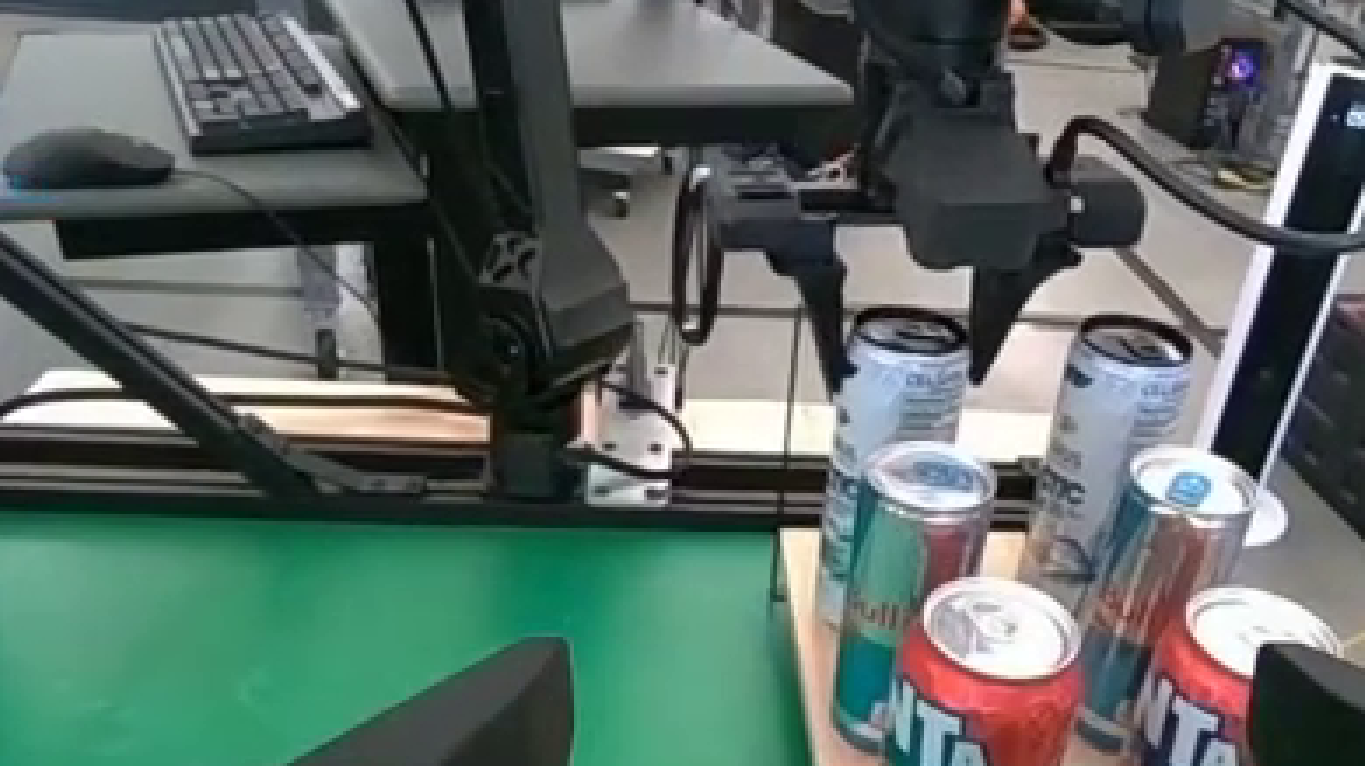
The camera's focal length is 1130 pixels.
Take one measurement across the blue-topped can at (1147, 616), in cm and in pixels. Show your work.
True span ≈ 14.0 cm
Endpoints: (1103, 746), (1204, 451)
Apparent span = √((1204 − 1103)² + (746 − 451)²) = 312 px
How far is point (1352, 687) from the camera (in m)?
0.092
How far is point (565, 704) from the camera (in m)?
0.104
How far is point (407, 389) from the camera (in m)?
0.801
